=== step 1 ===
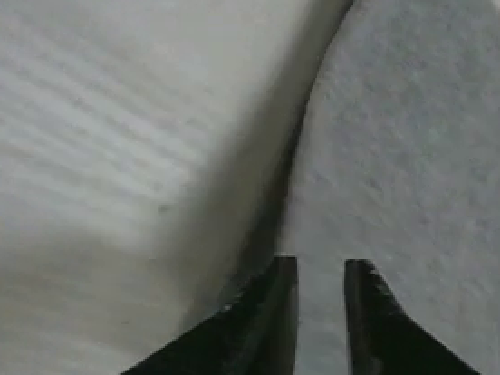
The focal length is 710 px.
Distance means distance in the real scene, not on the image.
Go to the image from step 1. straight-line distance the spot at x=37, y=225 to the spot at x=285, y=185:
7.1 cm.
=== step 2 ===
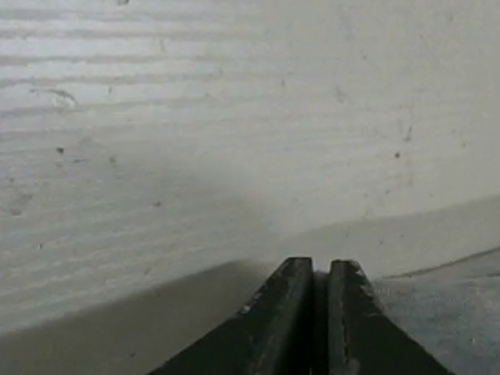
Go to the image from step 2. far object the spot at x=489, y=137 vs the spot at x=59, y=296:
The spot at x=489, y=137.
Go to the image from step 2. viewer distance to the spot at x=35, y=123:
12.5 cm.
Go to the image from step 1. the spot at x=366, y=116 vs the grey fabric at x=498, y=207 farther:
The grey fabric at x=498, y=207.
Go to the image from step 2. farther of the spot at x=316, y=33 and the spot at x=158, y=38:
The spot at x=316, y=33.
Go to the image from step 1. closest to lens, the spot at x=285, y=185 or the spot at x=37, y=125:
The spot at x=37, y=125.
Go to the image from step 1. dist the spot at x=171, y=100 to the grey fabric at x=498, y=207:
14.8 cm.
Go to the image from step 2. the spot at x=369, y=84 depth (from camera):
17.2 cm.
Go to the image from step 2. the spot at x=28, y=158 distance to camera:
12.5 cm.
